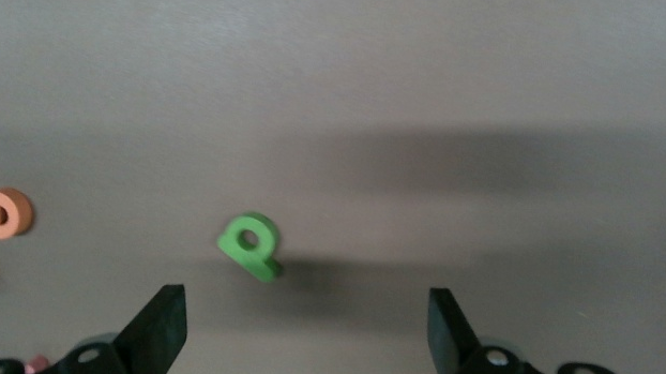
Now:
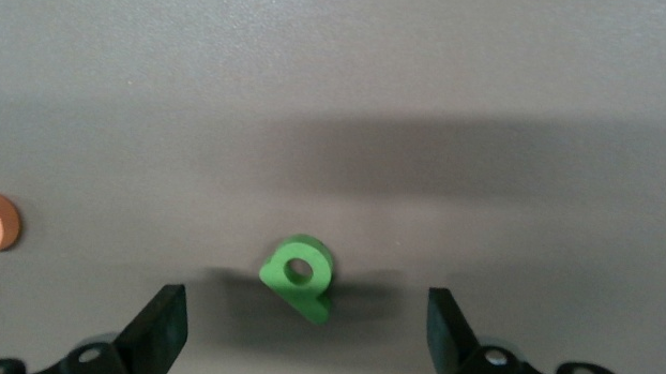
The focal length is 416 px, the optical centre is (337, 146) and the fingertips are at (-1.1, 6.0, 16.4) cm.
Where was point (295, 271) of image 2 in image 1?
[245, 240]
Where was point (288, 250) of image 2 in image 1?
[239, 223]
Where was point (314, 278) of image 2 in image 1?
[260, 245]
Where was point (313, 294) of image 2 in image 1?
[260, 257]
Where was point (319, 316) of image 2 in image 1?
[266, 276]
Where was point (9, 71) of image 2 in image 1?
[20, 93]
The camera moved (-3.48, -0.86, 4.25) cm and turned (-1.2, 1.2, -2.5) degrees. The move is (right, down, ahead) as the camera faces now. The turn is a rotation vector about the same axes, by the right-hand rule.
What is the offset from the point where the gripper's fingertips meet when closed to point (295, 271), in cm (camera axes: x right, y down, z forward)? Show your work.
Same point in image 1: (245, 240)
Lens distortion: small
With the camera's turn undone = (245, 240) rotated by (1.2, -1.2, 2.5) degrees = (232, 227)
Parallax in x = 232 - 295 = -63 px
Pixels from centre = 232 - 337 = -105 px
Depth = (focal length · move right - pixels from centre · move ahead) / parallax = (416 · (-3.48) - (-105) · 4.25) / (-63) = (-1447.68 - (-446.25)) / (-63) = -1001.43 / (-63) = 15.9 cm
Right of the camera = (x - centre x) · depth / focal length = (295 - 337) · 15.9 / 416 = -1.6 cm
Down from the camera = (y - centre y) · depth / focal length = (271 - 146) · 15.9 / 416 = 4.8 cm
From the fingertips = (right, down, depth) - fingertips = (-1.6, 4.8, 15.9) - (-1.1, 6.0, 16.4) = (-0.5, -1.2, -0.5) cm
Between the fingers? maybe
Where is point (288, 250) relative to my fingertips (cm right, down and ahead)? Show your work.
Same point in image 1: (239, 223)
Lens distortion: small
With the camera's turn undone = (239, 223) rotated by (1.2, -1.2, 2.5) degrees = (227, 210)
Parallax in x = 227 - 288 = -61 px
Pixels from centre = 227 - 337 = -110 px
Depth = (focal length · move right - pixels from centre · move ahead) / parallax = (416 · (-3.48) - (-110) · 4.25) / (-61) = (-1447.68 - (-467.5)) / (-61) = -980.18 / (-61) = 16.1 cm
Right of the camera = (x - centre x) · depth / focal length = (288 - 337) · 16.1 / 416 = -1.9 cm
Down from the camera = (y - centre y) · depth / focal length = (250 - 146) · 16.1 / 416 = 4.0 cm
From the fingertips = (right, down, depth) - fingertips = (-1.9, 4.0, 16.1) - (-1.1, 6.0, 16.4) = (-0.8, -2.0, -0.3) cm
Between the fingers? no
